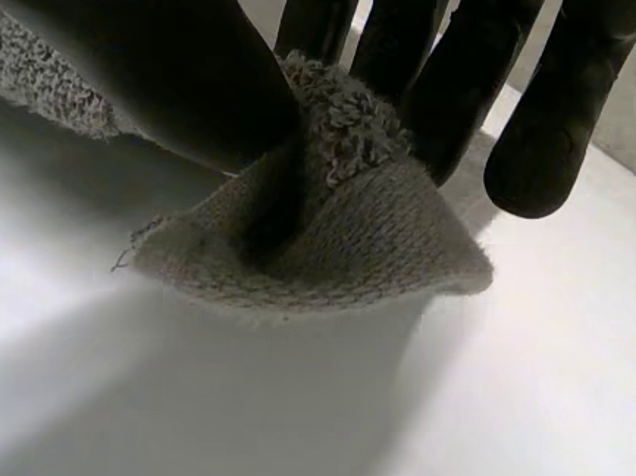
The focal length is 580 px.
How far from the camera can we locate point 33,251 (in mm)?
163

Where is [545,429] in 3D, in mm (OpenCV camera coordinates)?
(80, 67, 201)

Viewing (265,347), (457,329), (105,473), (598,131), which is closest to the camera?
(105,473)

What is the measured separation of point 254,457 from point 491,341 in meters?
0.119

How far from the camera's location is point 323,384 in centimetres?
17.2

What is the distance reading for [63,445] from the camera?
12.7 centimetres

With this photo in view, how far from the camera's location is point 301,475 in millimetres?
145

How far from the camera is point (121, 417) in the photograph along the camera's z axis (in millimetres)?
138

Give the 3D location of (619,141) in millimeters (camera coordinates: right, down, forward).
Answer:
(324, -103, 601)

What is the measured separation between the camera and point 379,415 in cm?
17.1

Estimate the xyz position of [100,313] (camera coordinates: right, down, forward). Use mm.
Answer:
(-57, 20, 157)

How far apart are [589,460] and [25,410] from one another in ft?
0.584

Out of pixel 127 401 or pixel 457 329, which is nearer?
pixel 127 401

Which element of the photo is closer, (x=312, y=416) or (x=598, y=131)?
(x=312, y=416)

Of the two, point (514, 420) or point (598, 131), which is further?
point (598, 131)

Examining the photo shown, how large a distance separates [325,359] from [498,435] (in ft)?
0.207

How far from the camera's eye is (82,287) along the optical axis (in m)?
0.161

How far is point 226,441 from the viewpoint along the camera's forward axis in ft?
0.470

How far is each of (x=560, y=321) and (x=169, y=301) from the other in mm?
183

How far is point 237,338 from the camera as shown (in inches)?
6.71

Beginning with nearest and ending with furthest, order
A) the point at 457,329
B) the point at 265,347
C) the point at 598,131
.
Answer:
the point at 265,347 < the point at 457,329 < the point at 598,131

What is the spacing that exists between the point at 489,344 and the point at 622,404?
0.065 m
